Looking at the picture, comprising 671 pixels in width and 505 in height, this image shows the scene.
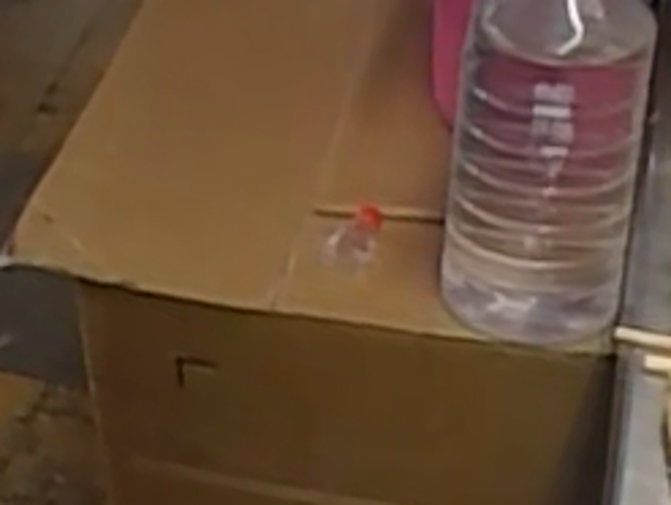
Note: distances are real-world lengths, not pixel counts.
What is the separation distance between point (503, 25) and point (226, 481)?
321 millimetres

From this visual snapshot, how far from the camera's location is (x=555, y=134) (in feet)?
2.347

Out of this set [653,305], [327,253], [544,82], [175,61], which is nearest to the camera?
[544,82]

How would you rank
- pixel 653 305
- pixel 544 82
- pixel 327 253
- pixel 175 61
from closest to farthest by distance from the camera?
pixel 544 82, pixel 653 305, pixel 327 253, pixel 175 61

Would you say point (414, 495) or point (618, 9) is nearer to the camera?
point (618, 9)

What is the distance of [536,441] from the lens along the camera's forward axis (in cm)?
81.5

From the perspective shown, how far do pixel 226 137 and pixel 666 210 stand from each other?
0.320 meters

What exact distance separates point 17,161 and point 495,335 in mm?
1394

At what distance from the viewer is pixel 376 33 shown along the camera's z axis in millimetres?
1016

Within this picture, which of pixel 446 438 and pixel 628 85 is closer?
pixel 628 85

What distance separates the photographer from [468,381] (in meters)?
0.790

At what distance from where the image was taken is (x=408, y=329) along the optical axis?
0.778 m

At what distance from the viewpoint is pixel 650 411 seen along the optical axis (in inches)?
24.59

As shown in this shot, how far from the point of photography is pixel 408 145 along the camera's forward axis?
3.050 feet

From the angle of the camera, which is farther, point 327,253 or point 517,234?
point 327,253

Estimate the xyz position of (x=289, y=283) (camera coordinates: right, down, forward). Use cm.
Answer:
(-2.4, 1.7, 81.0)

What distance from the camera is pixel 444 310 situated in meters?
0.801

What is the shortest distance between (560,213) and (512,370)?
0.087 metres

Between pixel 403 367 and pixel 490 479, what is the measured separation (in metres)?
0.095

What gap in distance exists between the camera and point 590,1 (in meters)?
0.689

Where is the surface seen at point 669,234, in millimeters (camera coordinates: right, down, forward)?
(158, -8, 731)

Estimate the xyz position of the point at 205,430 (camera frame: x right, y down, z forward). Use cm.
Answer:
(-7.4, 10.1, 87.1)
